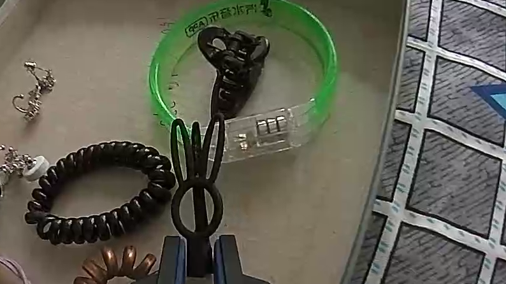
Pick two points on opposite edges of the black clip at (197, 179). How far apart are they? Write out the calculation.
Actual size ≈ 5.2 cm
Edges: (197, 123), (197, 276)
Size in the image = 276 - 123 = 153 px
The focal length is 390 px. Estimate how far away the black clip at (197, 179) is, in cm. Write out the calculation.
Distance from the camera = focal length × actual size / size in the image = 390 × 5.2 / 153 = 13.3 cm
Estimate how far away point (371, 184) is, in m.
0.101
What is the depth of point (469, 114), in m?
0.130
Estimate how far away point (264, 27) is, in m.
0.165
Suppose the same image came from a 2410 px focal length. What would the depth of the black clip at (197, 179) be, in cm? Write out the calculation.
Distance from the camera = focal length × actual size / size in the image = 2410 × 5.2 / 153 = 81.9 cm
